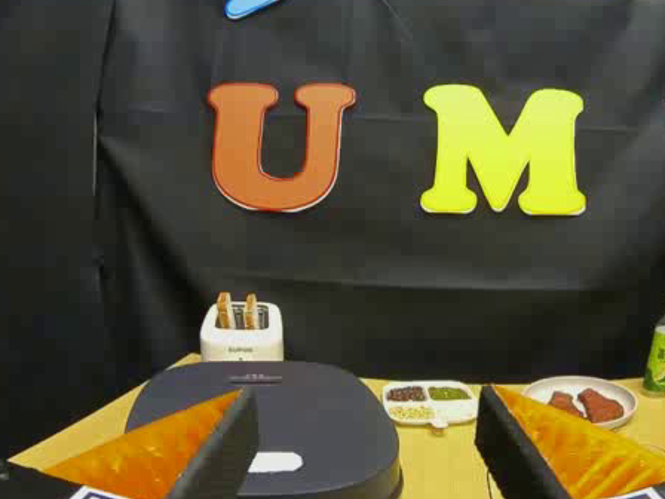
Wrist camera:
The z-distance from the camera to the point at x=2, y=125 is 73 cm.
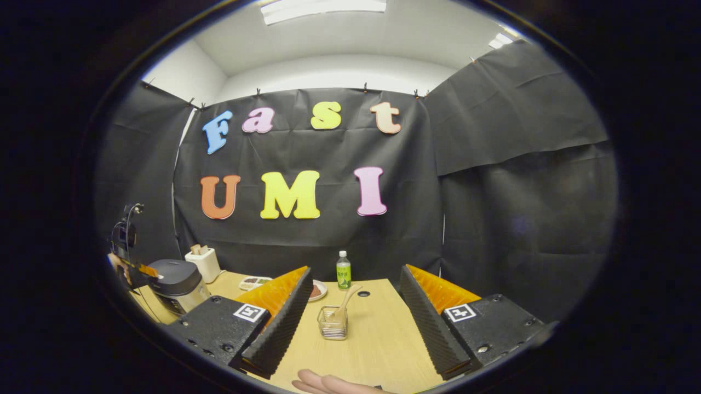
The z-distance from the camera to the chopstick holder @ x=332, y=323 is 36 cm.
